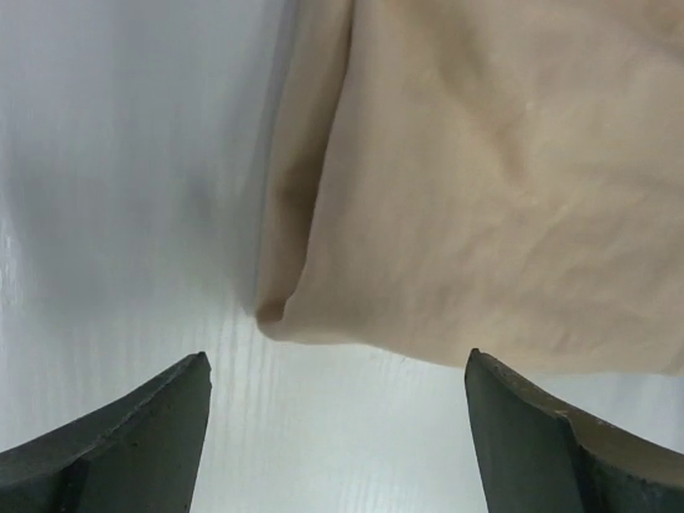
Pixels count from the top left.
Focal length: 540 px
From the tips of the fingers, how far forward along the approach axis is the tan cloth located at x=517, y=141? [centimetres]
10.1
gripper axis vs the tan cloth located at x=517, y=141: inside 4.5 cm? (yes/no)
No
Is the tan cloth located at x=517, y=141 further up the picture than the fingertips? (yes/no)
Yes
